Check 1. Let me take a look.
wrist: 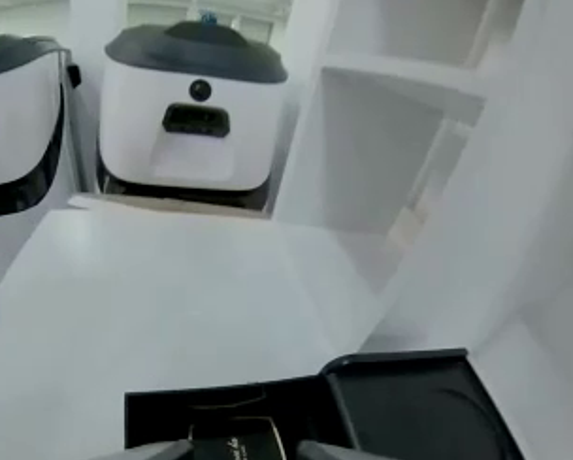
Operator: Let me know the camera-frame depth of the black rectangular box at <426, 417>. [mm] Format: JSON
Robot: {"estimate_mm": 155}
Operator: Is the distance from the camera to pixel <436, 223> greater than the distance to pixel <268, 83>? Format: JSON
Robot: {"estimate": false}
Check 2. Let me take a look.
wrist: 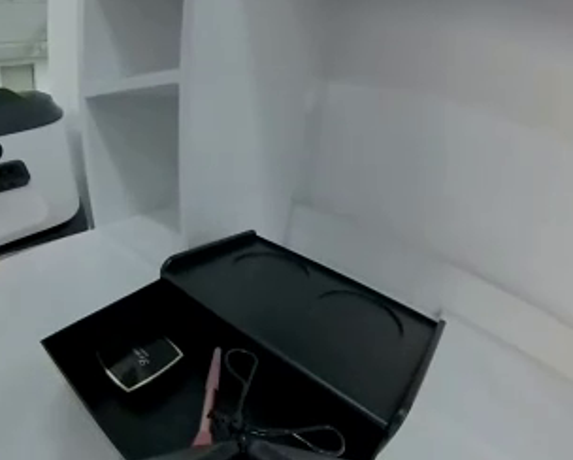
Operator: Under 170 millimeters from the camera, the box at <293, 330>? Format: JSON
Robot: {"estimate": false}
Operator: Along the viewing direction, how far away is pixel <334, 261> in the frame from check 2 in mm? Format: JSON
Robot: {"estimate_mm": 481}
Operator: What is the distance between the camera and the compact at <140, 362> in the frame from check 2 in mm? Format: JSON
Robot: {"estimate_mm": 202}
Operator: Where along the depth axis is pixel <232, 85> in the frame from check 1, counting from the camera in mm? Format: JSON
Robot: {"estimate_mm": 713}
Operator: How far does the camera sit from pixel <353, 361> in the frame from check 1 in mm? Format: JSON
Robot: {"estimate_mm": 169}
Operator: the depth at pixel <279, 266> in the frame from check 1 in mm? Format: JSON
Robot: {"estimate_mm": 379}
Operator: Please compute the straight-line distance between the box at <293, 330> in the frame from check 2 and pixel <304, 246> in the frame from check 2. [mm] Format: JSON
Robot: {"estimate_mm": 300}
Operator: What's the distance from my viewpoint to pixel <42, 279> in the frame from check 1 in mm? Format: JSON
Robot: {"estimate_mm": 247}
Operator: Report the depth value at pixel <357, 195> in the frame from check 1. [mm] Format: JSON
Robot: {"estimate_mm": 480}
